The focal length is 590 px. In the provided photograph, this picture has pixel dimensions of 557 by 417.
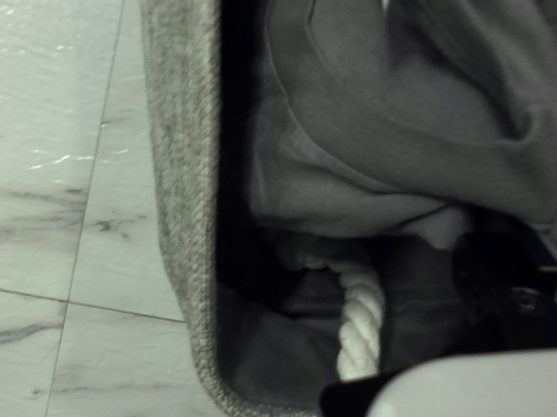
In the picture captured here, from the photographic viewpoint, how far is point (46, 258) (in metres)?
0.280

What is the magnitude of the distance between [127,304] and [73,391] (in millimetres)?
52

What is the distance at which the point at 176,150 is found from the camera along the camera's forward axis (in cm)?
18.3

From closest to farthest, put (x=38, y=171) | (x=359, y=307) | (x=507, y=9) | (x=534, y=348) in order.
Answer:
(x=534, y=348)
(x=507, y=9)
(x=359, y=307)
(x=38, y=171)

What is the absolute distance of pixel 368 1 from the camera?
0.143 metres

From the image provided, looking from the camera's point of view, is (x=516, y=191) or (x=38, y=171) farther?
(x=38, y=171)

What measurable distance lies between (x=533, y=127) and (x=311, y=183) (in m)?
0.055

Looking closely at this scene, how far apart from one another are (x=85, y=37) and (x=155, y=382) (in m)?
0.171

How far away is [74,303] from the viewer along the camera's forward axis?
285 millimetres

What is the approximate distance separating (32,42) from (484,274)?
226mm

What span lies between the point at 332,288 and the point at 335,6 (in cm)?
12.3

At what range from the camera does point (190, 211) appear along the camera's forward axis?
172 millimetres

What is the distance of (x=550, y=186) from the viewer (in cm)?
13.2

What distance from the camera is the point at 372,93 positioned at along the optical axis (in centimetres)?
14.4

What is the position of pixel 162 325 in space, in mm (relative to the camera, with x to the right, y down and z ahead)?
(-58, 59, 293)

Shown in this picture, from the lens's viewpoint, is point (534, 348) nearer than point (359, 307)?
Yes

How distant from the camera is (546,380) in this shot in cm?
7.5

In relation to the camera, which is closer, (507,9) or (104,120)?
(507,9)

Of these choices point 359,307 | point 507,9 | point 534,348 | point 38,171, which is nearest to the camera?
point 534,348

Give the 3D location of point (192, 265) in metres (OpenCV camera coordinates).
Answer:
(-0.026, 0.017, 0.174)

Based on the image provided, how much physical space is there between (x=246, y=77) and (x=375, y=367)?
11.8 centimetres

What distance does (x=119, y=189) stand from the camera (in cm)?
28.0

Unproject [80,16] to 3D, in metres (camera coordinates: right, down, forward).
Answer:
(-0.089, -0.086, 0.267)
